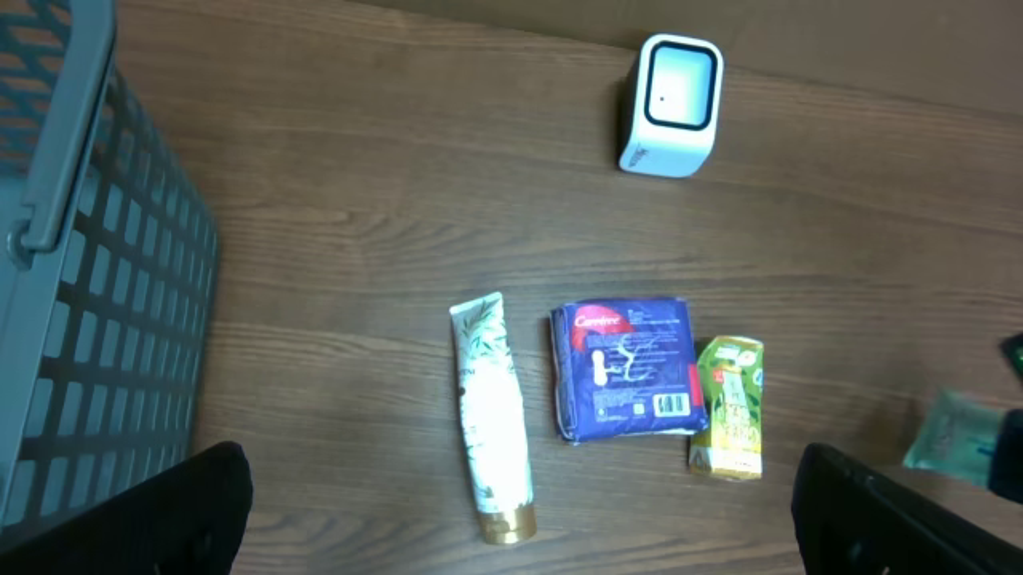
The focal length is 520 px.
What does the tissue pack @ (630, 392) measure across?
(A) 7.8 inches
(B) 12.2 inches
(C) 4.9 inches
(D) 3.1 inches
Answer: (C)
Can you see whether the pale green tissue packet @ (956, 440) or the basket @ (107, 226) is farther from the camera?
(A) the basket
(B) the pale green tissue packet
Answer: (B)
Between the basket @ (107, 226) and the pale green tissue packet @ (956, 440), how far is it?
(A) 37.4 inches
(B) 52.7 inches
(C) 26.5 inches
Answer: (C)
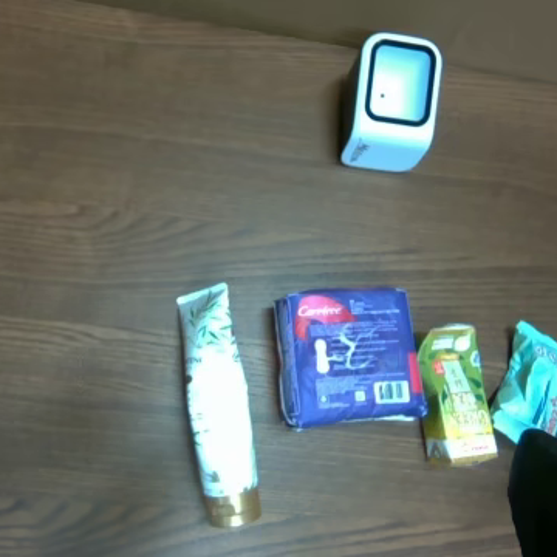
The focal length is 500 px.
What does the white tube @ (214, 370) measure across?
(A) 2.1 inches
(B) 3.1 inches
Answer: (A)
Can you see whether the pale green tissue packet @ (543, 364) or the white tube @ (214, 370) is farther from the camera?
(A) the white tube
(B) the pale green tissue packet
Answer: (B)
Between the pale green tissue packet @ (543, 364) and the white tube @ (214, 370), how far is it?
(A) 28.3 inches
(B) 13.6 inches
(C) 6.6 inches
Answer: (B)
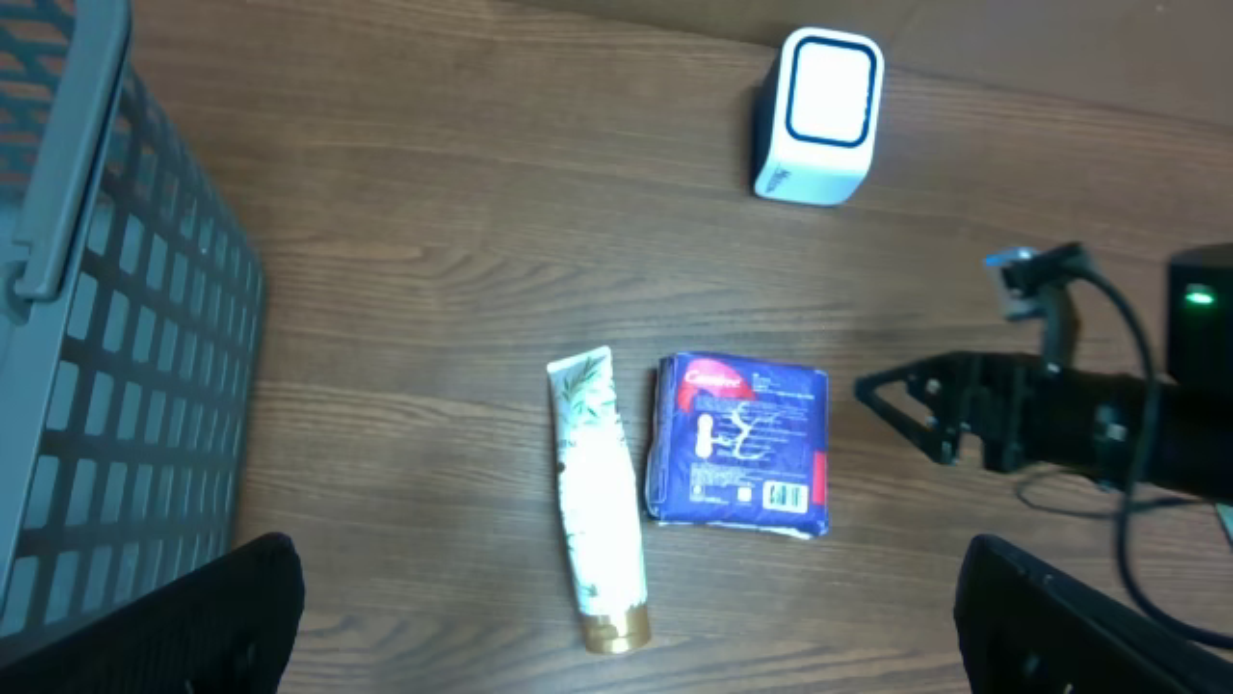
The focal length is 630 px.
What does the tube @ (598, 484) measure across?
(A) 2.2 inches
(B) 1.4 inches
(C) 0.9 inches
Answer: (A)
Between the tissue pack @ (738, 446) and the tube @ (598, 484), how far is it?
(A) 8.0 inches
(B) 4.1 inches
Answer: (B)
